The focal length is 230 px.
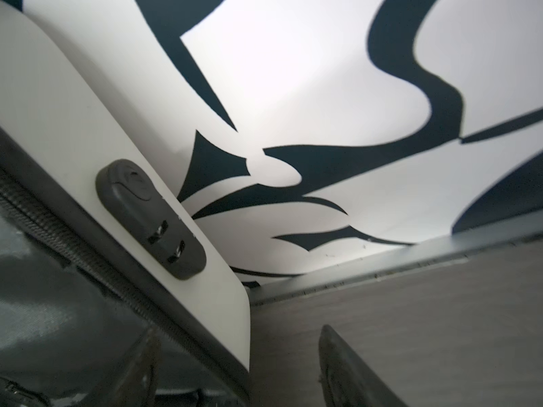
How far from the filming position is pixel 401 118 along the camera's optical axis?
206 mm

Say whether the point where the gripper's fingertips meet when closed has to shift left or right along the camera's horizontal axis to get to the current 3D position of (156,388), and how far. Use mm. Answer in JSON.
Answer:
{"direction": "left", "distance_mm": 27}

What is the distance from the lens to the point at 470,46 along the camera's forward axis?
6.86 inches

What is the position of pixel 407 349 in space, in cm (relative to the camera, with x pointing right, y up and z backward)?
(13.6, -14.0, -25.2)

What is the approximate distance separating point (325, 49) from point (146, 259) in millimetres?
177

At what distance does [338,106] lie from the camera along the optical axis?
0.192m

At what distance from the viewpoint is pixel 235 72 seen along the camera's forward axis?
166 millimetres

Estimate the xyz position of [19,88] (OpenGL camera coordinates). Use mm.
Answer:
(-128, 55, -100)

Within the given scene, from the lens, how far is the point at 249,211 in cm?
26.5

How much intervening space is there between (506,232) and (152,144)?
384 millimetres

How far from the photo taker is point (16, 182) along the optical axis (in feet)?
0.291

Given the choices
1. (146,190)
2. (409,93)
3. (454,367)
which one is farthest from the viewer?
(454,367)

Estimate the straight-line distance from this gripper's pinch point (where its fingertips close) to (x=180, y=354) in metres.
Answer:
0.093

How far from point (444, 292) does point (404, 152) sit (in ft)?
0.501

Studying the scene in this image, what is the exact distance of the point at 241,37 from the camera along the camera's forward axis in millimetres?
152

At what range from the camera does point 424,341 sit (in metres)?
0.250

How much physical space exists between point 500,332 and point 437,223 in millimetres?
108

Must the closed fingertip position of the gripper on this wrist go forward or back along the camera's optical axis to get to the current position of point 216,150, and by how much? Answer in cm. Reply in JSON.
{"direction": "forward", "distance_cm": 11.4}

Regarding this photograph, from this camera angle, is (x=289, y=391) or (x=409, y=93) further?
(x=289, y=391)

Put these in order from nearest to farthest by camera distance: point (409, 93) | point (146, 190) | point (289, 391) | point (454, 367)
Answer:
1. point (146, 190)
2. point (409, 93)
3. point (454, 367)
4. point (289, 391)

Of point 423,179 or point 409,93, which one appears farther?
point 423,179

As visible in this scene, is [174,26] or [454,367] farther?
[454,367]

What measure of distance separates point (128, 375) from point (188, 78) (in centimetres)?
17.2

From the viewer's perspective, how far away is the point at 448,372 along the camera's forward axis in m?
0.232

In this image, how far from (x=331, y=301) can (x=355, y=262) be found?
0.063 metres

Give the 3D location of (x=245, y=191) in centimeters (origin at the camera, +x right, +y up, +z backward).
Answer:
(-3.0, 1.2, -24.4)

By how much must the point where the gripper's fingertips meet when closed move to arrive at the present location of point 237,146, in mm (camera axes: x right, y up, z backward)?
(-20, 99, -114)
